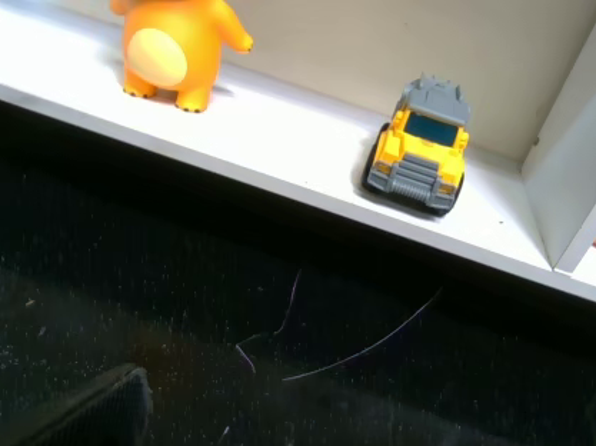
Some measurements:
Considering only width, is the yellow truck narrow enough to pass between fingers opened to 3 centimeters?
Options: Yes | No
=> No
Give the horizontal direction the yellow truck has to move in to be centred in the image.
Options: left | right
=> left
